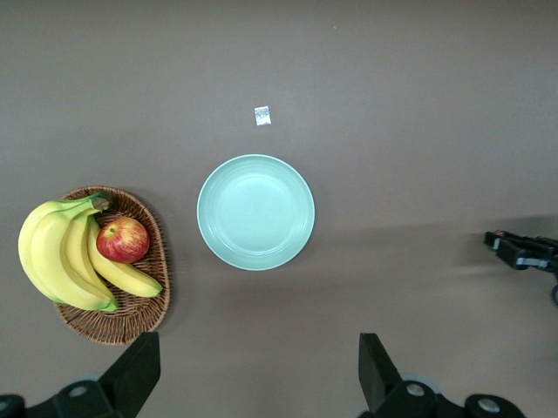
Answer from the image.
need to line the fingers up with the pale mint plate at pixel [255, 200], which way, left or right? left
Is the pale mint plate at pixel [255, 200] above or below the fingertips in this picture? above
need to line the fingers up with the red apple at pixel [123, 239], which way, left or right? left
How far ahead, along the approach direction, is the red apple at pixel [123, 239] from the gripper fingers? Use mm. 364
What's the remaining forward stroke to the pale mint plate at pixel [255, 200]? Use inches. 16.9
